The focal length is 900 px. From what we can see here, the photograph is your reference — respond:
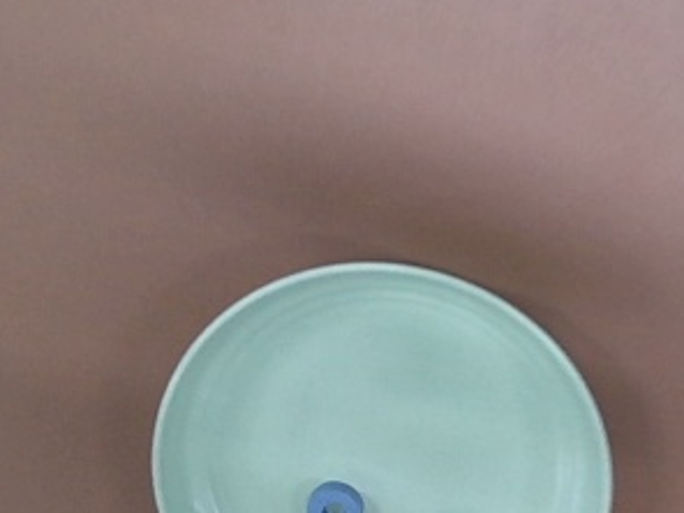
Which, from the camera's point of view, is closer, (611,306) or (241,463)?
(611,306)

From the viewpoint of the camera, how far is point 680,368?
14.59 inches

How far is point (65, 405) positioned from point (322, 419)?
0.391ft

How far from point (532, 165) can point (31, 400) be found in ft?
0.821

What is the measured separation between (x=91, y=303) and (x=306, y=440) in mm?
111

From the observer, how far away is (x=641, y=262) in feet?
1.197

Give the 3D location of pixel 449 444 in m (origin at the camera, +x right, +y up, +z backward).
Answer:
(0.048, -0.084, -0.392)

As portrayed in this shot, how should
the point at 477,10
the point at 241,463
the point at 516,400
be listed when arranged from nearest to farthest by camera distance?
the point at 477,10 → the point at 516,400 → the point at 241,463

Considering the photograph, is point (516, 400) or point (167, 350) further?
point (167, 350)

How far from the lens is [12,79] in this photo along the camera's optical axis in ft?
1.302

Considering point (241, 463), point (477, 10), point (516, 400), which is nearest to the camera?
point (477, 10)

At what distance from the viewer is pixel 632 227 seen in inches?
14.28

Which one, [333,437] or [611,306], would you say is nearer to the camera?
[611,306]

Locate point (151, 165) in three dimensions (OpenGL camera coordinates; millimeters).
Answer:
(-78, 37, -394)

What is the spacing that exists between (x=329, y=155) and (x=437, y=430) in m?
0.128

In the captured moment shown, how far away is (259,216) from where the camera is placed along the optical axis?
0.390 m

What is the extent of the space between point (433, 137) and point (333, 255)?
6.5cm

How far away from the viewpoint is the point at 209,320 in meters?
0.404

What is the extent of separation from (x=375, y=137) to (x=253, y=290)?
0.279ft

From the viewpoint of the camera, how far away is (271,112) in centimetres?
38.0

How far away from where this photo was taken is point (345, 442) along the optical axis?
40.1 cm

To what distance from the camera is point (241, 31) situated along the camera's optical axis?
1.232 feet

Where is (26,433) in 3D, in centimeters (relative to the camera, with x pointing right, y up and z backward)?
(-14.4, -8.3, -43.2)
